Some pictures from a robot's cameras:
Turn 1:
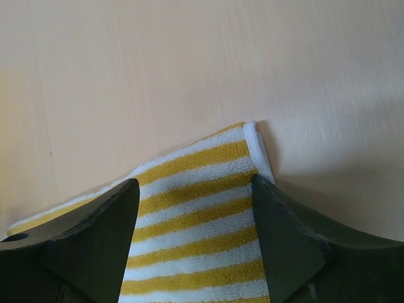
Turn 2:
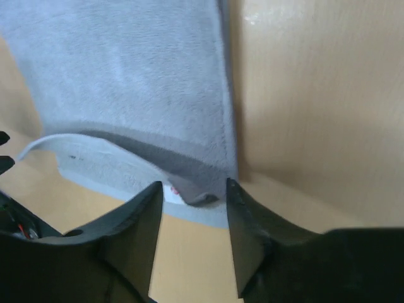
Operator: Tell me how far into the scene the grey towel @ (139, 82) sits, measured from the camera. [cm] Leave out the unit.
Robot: 17.7
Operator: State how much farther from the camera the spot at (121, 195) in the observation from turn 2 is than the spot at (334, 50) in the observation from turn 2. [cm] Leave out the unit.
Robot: 14.9
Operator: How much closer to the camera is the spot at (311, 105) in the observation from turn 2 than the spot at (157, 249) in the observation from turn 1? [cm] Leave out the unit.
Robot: 5.1
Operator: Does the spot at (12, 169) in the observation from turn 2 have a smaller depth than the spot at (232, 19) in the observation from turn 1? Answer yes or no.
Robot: no
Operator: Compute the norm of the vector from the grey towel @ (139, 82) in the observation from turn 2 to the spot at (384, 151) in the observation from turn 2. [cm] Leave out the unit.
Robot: 15.3
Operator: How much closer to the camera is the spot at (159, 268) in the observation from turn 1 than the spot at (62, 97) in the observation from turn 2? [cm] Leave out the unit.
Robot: 6.7
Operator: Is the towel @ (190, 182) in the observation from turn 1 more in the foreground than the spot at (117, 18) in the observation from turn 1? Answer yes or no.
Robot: yes
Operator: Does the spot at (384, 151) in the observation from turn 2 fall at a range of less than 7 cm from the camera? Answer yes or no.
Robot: no
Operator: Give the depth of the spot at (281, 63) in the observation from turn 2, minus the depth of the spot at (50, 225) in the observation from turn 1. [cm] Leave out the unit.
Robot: 4.2
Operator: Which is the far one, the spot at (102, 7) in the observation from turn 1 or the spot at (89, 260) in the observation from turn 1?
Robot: spot at (102, 7) in the observation from turn 1
